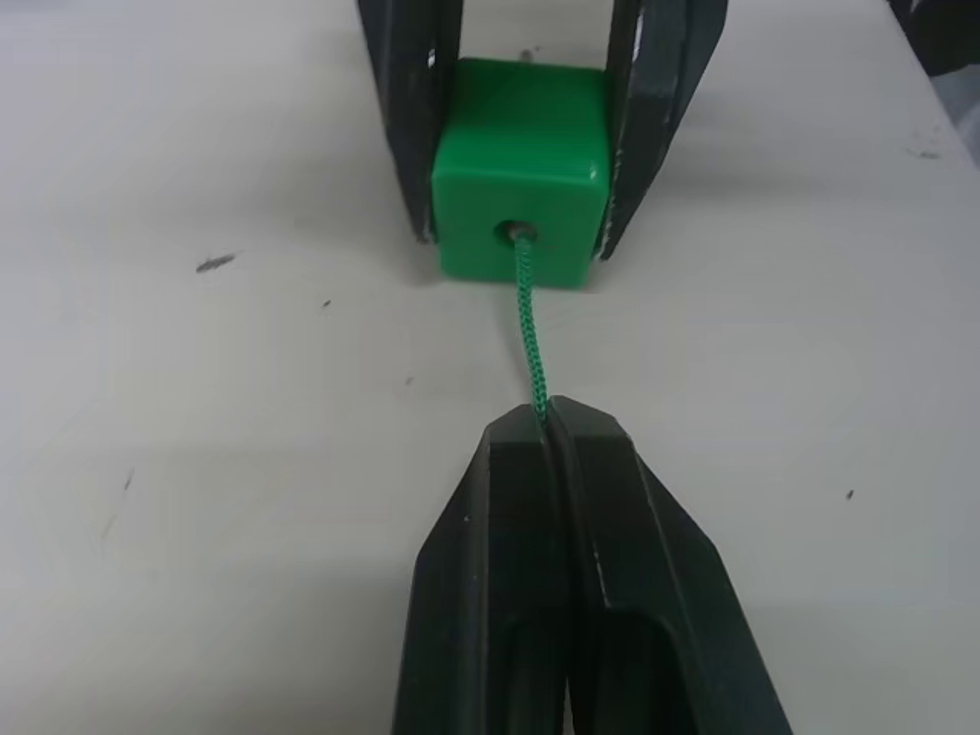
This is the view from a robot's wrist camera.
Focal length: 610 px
The green cube at (522,156) measures 27mm across.
